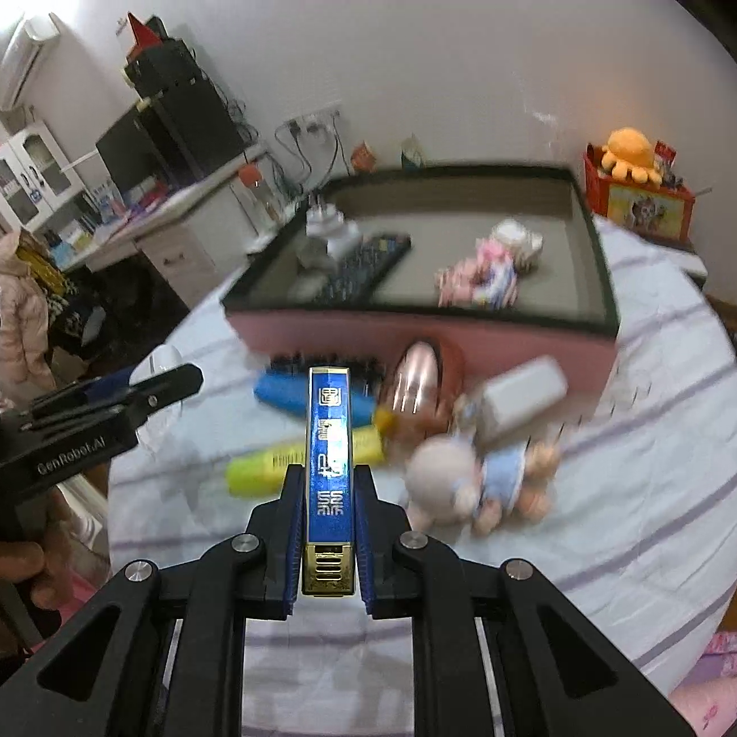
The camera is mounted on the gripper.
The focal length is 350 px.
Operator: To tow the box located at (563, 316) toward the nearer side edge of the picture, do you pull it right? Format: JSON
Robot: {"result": "yes"}
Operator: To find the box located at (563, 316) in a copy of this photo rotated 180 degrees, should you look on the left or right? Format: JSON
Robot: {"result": "left"}
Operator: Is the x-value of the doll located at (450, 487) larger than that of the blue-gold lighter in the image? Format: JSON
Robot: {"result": "yes"}
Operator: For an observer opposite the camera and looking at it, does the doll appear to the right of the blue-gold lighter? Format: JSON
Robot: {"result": "no"}
